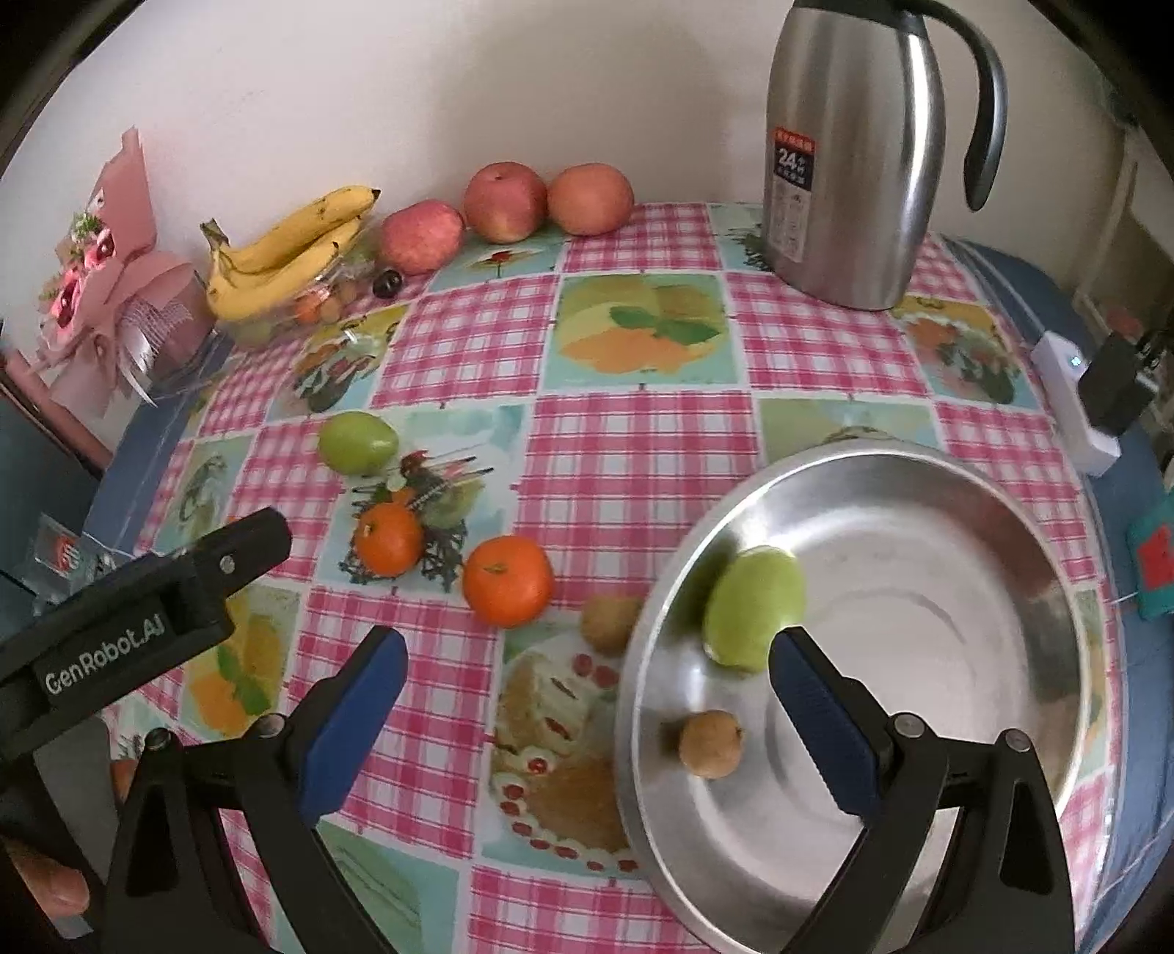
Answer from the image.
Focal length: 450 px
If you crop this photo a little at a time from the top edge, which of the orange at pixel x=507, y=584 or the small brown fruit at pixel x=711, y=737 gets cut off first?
The orange

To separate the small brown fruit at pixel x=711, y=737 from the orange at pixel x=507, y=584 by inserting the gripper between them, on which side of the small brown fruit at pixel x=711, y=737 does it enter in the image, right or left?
Left

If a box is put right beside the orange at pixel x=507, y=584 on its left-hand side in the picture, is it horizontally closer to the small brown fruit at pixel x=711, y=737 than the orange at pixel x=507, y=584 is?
No

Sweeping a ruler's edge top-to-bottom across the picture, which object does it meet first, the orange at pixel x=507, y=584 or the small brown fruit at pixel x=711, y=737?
The orange

